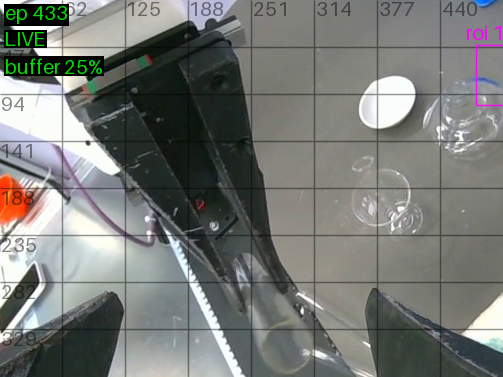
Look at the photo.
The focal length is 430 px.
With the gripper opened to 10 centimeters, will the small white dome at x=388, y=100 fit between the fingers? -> yep
